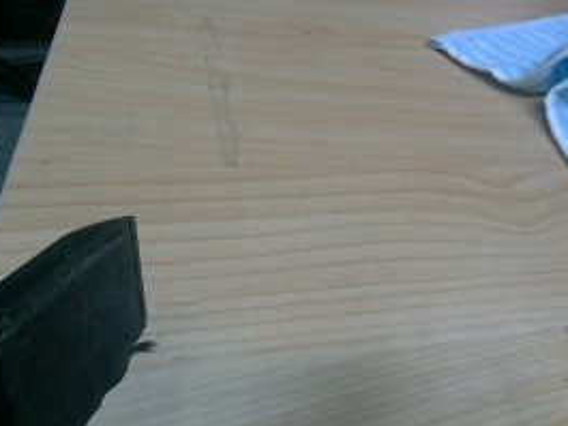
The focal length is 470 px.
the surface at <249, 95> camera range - 23.9 centimeters
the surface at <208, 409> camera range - 12.3 centimeters
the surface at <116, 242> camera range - 8.2 centimeters
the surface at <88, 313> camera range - 7.5 centimeters
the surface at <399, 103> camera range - 25.3 centimeters
